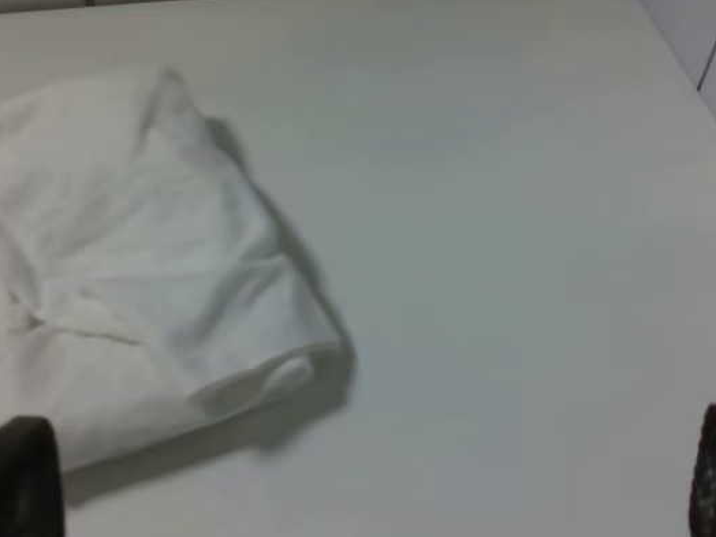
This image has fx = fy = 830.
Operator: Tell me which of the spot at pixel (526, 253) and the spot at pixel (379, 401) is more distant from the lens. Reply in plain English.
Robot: The spot at pixel (526, 253) is further away.
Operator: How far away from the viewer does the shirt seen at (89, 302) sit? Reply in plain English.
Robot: Its depth is about 17.6 inches.
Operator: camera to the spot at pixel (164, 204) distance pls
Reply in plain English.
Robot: Roughly 18.9 inches.
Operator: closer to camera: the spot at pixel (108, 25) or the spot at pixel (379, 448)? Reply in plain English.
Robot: It looks like the spot at pixel (379, 448) is nearer.
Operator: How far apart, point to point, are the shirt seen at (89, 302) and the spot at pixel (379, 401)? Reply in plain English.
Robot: Somewhere around 6.4 inches.
